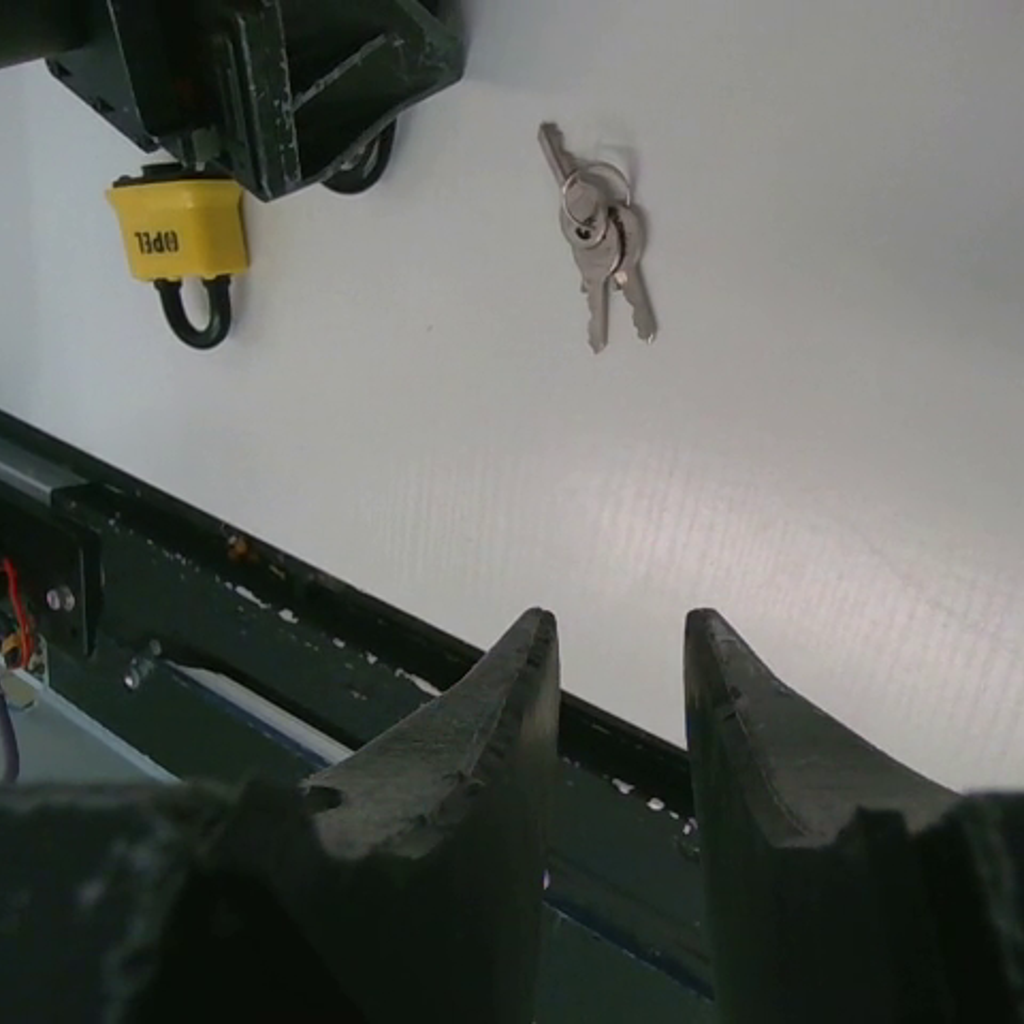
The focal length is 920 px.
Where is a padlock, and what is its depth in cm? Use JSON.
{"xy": [178, 203], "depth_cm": 32.7}
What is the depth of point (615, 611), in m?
0.298
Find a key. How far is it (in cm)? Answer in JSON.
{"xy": [624, 214], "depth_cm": 26.4}
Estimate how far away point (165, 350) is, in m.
0.390
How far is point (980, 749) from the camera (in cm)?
24.5
